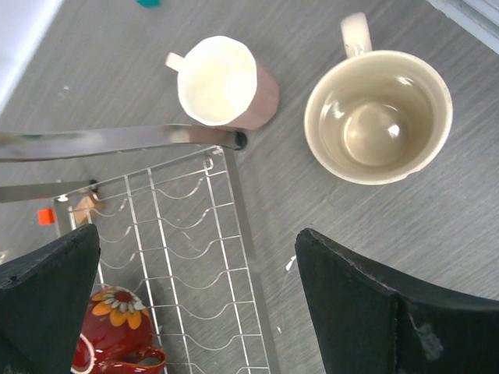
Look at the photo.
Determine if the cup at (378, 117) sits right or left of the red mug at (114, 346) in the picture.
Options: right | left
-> right
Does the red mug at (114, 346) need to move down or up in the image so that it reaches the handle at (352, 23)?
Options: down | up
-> up
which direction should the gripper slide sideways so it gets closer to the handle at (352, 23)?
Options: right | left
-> right
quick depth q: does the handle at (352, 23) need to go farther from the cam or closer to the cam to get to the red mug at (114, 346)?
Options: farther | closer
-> farther
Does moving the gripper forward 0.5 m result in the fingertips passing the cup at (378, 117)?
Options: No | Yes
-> Yes
